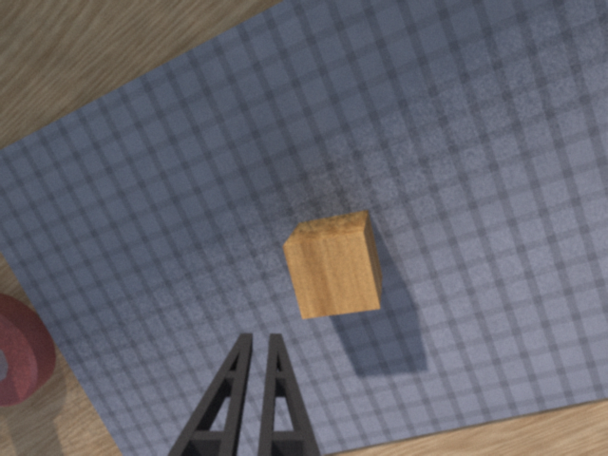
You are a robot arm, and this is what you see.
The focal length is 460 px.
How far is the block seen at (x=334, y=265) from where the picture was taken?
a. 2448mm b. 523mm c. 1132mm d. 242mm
d.
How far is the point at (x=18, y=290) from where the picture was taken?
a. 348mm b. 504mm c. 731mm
a.
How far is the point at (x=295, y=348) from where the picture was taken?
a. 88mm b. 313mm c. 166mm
b.
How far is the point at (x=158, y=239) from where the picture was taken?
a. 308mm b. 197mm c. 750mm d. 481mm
a.
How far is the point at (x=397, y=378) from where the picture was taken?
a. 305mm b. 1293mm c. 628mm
a.
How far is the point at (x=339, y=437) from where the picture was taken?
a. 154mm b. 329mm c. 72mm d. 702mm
b.
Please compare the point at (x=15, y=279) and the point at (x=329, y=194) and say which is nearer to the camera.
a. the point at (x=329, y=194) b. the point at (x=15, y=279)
a.
